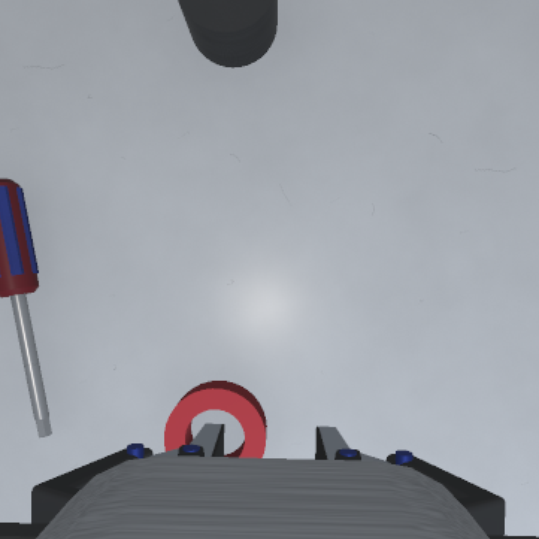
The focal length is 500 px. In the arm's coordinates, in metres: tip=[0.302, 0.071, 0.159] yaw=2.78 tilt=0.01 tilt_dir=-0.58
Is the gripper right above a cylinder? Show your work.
Cylinder: at (232, 29)
Where the gripper would land: (273, 375)
Error right in the image ≈ -0.023 m
Error up in the image ≈ 0.173 m
Image right, in the arm's axes = (cos(yaw), sin(yaw)) = (cos(2.78), sin(2.78)) = (-0.935, 0.354)
Image up, in the arm's axes = (-sin(yaw), cos(yaw)) = (-0.354, -0.935)
Move = error right · image right + error up · image up = -0.023 · (-0.935, 0.354) + 0.173 · (-0.354, -0.935) = (-0.040, -0.170) m
Goal = tip + move = (0.302, 0.071) + (-0.040, -0.170) = (0.262, -0.099) m
Length of the move = √((-0.040)² + (-0.170)²) = 0.175 m
Lined up (within 0.02 m)? 0.175 ≥ 0.02, so no
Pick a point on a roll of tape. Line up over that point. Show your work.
Roll of tape: at (221, 399)
Where the gripper would land: (273, 375)
Error right in the image ≈ -0.027 m
Error up in the image ≈ -0.009 m
Image right, in the arm's axes = (cos(yaw), sin(yaw)) = (cos(2.78), sin(2.78)) = (-0.935, 0.354)
Image up, in the arm's axes = (-sin(yaw), cos(yaw)) = (-0.354, -0.935)
Move = error right · image right + error up · image up = -0.027 · (-0.935, 0.354) + (-0.009) · (-0.354, -0.935) = (0.028, -0.001) m
Goal = tip + move = (0.302, 0.071) + (0.028, -0.001) = (0.330, 0.070) m
Length of the move = √(0.028² + (-0.001)²) = 0.028 m
Already lined up (within 0.02 m)? 0.028 ≥ 0.02, so no
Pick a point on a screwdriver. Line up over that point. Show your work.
Screwdriver: at (12, 272)
Where the gripper would land: (273, 375)
Error right in the image ≈ -0.138 m
Error up in the image ≈ 0.056 m
Image right, in the arm's axes = (cos(yaw), sin(yaw)) = (cos(2.78), sin(2.78)) = (-0.935, 0.354)
Image up, in the arm's axes = (-sin(yaw), cos(yaw)) = (-0.354, -0.935)
Move = error right · image right + error up · image up = -0.138 · (-0.935, 0.354) + 0.056 · (-0.354, -0.935) = (0.109, -0.101) m
Goal = tip + move = (0.302, 0.071) + (0.109, -0.101) = (0.411, -0.030) m
Length of the move = √(0.109² + (-0.101)²) = 0.149 m
Already lined up (within 0.02 m)? 0.149 ≥ 0.02, so no
